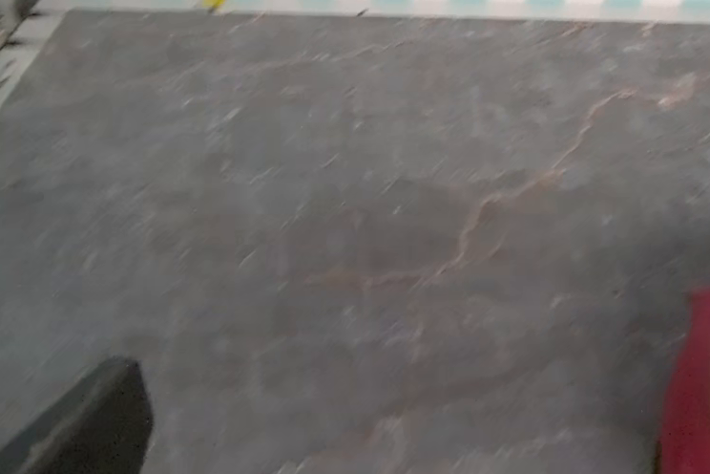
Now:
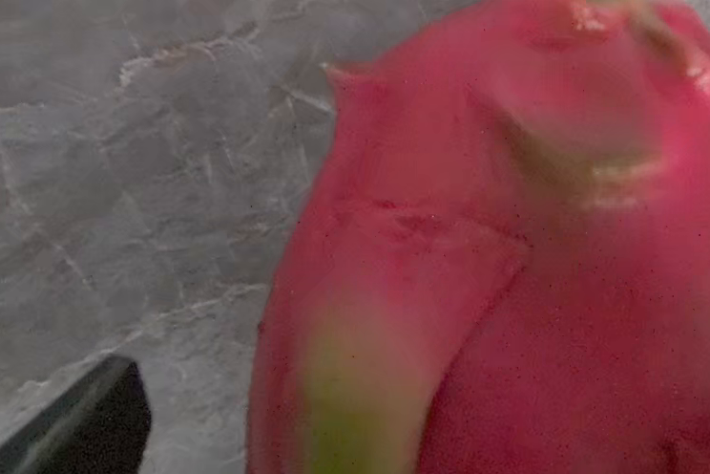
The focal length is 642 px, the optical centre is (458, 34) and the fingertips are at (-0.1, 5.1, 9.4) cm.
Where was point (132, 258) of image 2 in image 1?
[556, 397]
